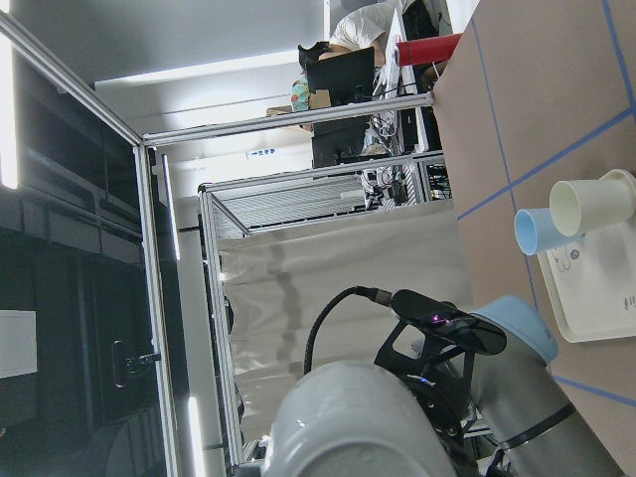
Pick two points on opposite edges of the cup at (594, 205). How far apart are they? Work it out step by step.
Actual size ≈ 6.4 cm
Endpoints: (589, 180), (599, 227)
Size in the image = √((599 − 589)² + (227 − 180)²) = 48 px
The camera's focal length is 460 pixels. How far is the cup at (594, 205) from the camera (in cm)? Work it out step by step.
Depth = focal length × actual size / size in the image = 460 × 6.4 / 48 = 61.3 cm
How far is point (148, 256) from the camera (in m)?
1.34
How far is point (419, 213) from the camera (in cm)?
196.0
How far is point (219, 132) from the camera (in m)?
1.41
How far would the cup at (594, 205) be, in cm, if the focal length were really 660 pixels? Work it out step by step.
Depth = focal length × actual size / size in the image = 660 × 6.4 / 48 = 88.0 cm
